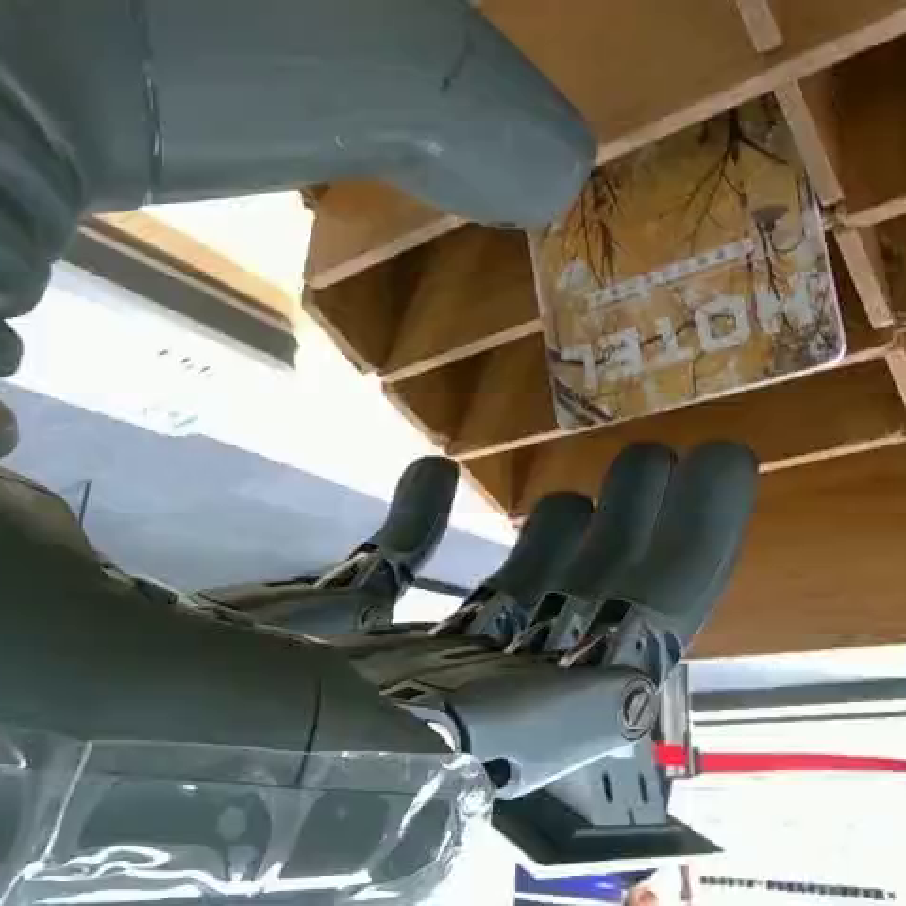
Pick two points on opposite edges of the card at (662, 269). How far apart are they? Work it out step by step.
True size ≈ 5.1 cm
Edges: (541, 304), (826, 222)
Size in pixels = √((826 - 541)² + (304 - 222)²) = 297 px
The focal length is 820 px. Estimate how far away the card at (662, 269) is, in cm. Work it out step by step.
Depth = focal length · true size / size in pixels = 820 · 5.1 / 297 = 14.1 cm
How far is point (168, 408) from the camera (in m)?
0.333
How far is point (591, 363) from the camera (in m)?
0.146
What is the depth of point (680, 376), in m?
0.137
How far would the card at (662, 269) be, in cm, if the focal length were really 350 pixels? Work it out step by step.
Depth = focal length · true size / size in pixels = 350 · 5.1 / 297 = 6.0 cm
